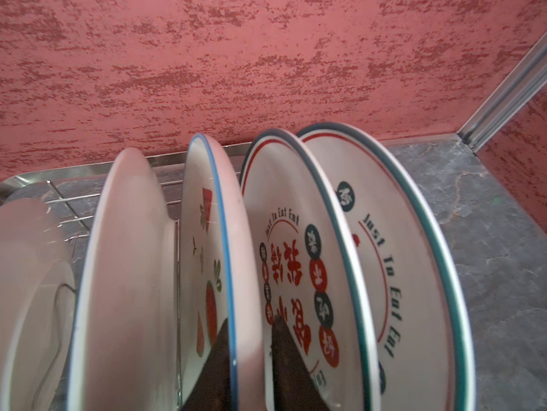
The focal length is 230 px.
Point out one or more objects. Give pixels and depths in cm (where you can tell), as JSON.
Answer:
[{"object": "dish rack", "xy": [14, 184], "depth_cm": 18.9}, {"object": "blue-rimmed plate", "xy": [210, 231]}]

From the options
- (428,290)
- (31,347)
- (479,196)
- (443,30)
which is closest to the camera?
(428,290)

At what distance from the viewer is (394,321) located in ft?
0.36

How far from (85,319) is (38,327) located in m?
0.12

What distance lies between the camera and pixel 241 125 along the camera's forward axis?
351 mm

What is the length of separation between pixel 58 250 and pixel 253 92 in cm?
26.9

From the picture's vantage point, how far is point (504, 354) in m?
0.27

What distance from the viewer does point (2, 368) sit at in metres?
0.10

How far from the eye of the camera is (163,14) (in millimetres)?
218

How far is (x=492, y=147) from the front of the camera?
46.6cm

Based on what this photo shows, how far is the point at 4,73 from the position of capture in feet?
0.73

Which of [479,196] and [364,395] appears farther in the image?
[479,196]

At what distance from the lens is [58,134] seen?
0.965ft

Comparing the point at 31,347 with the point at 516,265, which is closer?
the point at 31,347

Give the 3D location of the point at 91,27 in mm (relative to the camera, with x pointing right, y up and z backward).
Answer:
(-184, 169, -211)

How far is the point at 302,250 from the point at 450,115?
1.501 feet

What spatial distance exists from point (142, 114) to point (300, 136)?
0.25m

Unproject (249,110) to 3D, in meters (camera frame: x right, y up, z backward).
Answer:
(-0.036, 0.130, -0.332)
